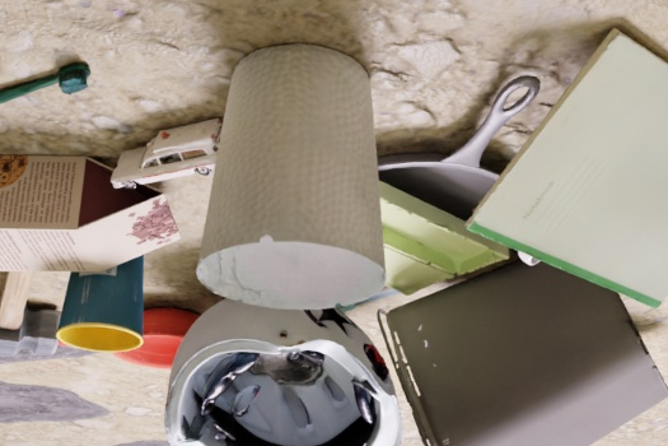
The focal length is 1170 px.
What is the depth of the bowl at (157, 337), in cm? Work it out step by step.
Opposite edges: (173, 306), (141, 365)
Actual span ≈ 7.8 cm
Span in the image = √((173 - 141)² + (365 - 306)²) = 67 px
Distance from the camera = focal length × actual span / span in the image = 1170 × 7.8 / 67 = 136.2 cm
